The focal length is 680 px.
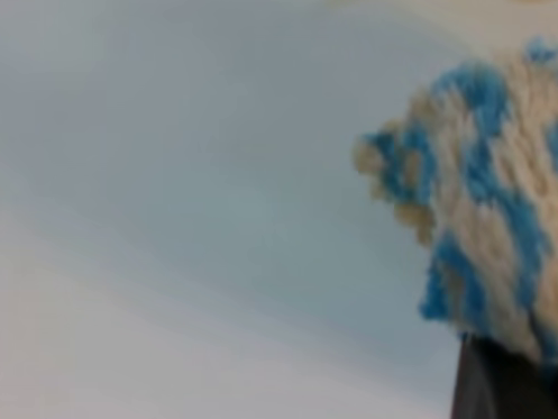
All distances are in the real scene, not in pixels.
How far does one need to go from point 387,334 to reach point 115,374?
95 millimetres

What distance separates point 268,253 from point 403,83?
0.240 ft

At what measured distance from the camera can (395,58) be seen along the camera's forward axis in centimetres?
23.5

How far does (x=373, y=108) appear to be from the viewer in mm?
234

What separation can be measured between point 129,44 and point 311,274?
110 millimetres

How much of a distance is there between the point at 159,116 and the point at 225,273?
0.063 meters

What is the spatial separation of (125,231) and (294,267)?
0.063 m

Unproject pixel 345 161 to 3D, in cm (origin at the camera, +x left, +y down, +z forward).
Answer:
(-2.2, -1.6, 23.3)

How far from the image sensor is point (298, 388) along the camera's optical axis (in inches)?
8.91

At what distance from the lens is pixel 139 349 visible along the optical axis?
23.8 cm

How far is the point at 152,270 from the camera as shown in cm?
24.1

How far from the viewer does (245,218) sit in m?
0.237

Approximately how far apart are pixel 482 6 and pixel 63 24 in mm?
153

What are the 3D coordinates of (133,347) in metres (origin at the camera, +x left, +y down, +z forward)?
(0.051, 0.049, 0.238)

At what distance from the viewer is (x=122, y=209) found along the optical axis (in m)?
0.245

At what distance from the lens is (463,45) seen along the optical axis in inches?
9.11

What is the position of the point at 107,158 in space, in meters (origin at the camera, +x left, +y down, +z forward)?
(0.063, -0.019, 0.249)

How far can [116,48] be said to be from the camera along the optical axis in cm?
25.4
